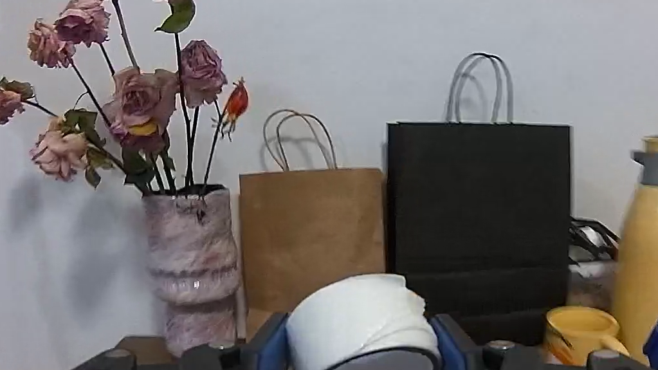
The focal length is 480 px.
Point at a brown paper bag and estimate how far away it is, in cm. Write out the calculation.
Location: (310, 225)
Edge pixels: (239, 211), (382, 208)
Size in the image = √((382 − 239)² + (211 − 208)²) = 143 px
Physical size ≈ 20.9 cm
Depth = focal length × physical size ÷ size in the image = 480 × 20.9 ÷ 143 = 70.2 cm
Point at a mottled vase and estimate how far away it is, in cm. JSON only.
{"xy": [193, 251], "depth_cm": 60.3}
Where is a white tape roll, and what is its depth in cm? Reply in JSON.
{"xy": [361, 338], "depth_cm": 12.2}
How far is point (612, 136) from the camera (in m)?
0.745
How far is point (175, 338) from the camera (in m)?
0.637
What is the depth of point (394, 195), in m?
0.634
